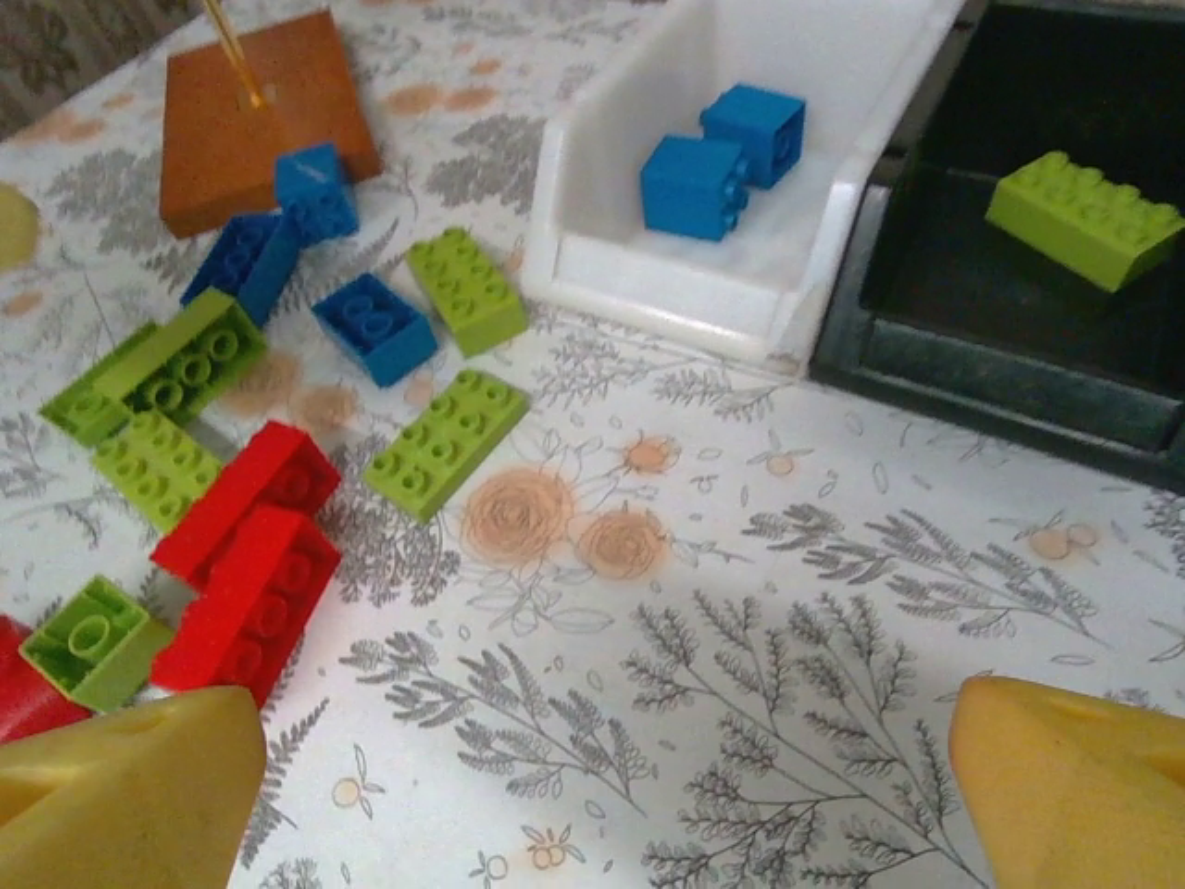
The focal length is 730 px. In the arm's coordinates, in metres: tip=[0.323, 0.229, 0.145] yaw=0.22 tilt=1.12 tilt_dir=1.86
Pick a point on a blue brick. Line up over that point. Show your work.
Blue brick: pixel (313, 186)
Where the gripper would land: (670, 873)
Gap right in the image ~ -0.152 m
Gap up in the image ~ 0.296 m
Image right, in the arm's axes = (cos(yaw), sin(yaw)) = (cos(0.22), sin(0.22)) = (0.976, 0.218)
Image up, in the arm's axes = (-sin(yaw), cos(yaw)) = (-0.218, 0.976)
Move = gap right * image right + gap up * image up = -0.152 * (0.976, 0.218) + 0.296 * (-0.218, 0.976) = (-0.213, 0.256) m
New position = tip + move = (0.323, 0.229) + (-0.213, 0.256) = (0.110, 0.485) m
Distance to move = sqrt((-0.213)**2 + 0.256**2) = 0.333 m
Already lined up (within 0.02 m)? 0.333 >= 0.02, so no
